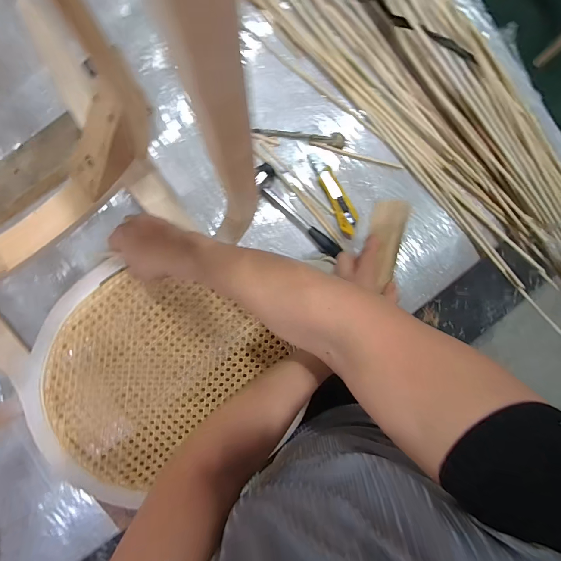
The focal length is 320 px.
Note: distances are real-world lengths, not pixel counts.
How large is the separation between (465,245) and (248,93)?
20.20 inches

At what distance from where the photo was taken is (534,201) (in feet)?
1.84

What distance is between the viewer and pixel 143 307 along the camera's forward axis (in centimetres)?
51.1

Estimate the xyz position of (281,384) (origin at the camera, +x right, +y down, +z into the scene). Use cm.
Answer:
(0.1, 12.2, 37.1)

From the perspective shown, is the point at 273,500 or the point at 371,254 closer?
the point at 273,500

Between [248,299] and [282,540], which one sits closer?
[282,540]

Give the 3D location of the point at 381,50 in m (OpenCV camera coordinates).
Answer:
(0.188, -0.426, 0.587)

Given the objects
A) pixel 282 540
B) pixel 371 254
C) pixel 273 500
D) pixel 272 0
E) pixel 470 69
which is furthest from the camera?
pixel 272 0

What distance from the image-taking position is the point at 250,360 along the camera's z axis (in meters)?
0.54

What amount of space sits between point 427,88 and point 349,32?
0.601ft

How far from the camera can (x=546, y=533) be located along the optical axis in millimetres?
189

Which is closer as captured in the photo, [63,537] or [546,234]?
[546,234]

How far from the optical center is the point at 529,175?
1.803ft

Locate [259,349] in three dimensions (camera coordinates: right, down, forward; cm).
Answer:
(-3.6, 11.6, 53.1)

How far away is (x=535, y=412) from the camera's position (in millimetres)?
201

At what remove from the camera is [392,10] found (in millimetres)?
549

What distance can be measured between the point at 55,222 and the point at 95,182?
4.20 inches

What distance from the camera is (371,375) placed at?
25.9 centimetres

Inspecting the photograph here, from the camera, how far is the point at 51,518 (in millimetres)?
627

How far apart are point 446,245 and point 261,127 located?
1.398 ft

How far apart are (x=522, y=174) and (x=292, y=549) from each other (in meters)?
0.65

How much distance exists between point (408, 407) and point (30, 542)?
2.701 feet

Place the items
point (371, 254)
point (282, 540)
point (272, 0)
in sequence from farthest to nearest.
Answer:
point (272, 0)
point (371, 254)
point (282, 540)
